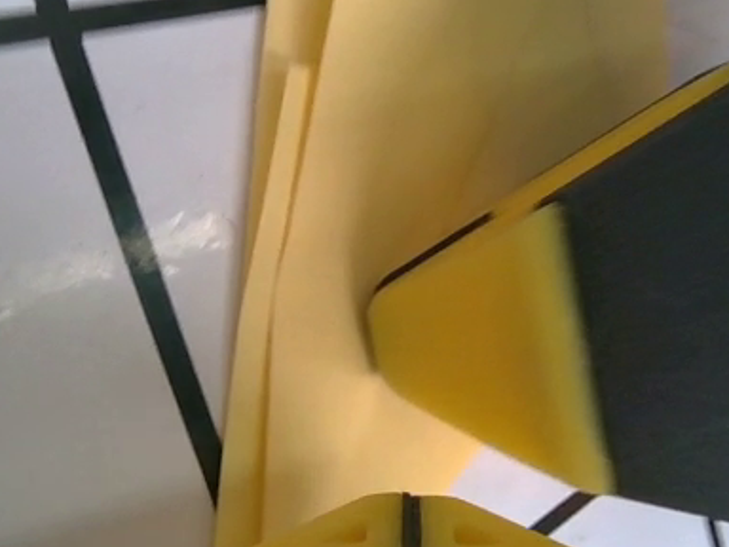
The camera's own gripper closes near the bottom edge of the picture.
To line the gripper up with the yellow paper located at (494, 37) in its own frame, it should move 0.015 meters to the right and 0.048 meters up.
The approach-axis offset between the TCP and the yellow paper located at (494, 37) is 0.070 meters.
